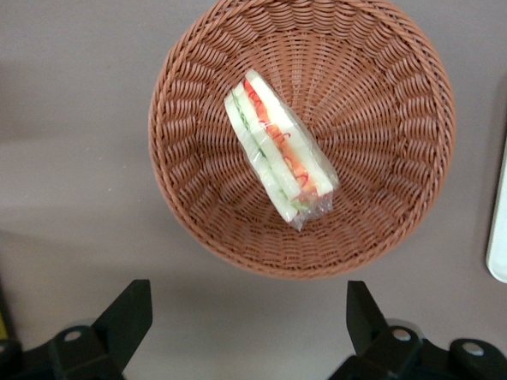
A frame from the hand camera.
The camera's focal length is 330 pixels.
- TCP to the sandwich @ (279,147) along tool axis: 12 centimetres
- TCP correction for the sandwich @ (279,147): 2 centimetres right / 6 centimetres up
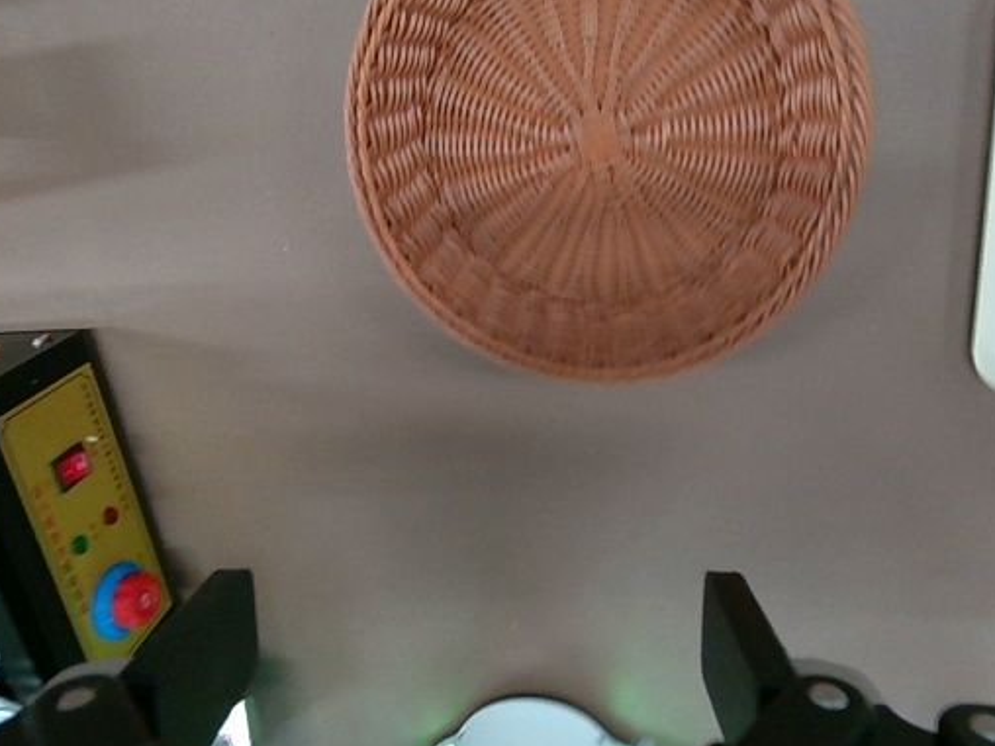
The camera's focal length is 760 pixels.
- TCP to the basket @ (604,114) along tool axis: 32 centimetres
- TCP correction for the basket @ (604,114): 5 centimetres right / 14 centimetres up
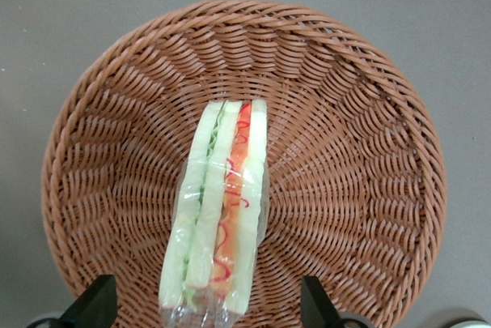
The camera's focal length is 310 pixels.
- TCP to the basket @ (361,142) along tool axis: 10 centimetres
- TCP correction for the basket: 12 centimetres right / 7 centimetres up
